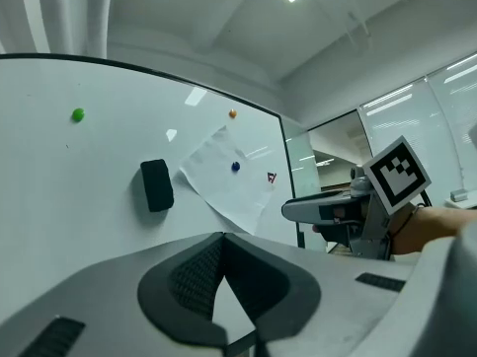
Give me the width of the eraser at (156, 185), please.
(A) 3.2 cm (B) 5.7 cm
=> (B)
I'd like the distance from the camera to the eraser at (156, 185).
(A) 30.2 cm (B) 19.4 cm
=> (A)
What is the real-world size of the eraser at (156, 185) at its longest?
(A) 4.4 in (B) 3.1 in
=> (A)
